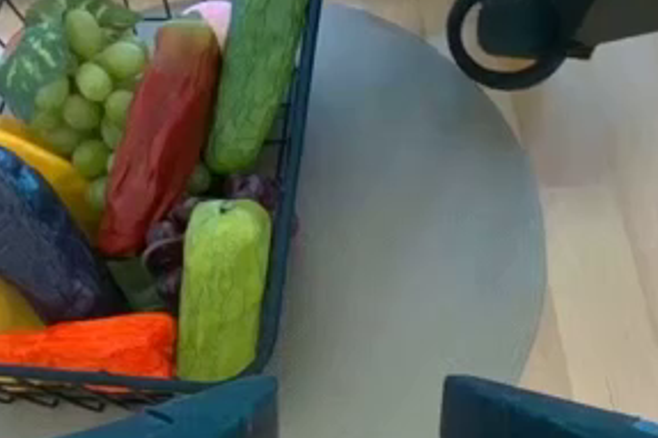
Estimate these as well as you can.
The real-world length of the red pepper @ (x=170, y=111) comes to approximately 12 centimetres.
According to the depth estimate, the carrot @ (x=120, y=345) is 32 centimetres from the camera.
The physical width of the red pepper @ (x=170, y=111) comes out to 4 centimetres.
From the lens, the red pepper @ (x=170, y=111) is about 36 centimetres away.
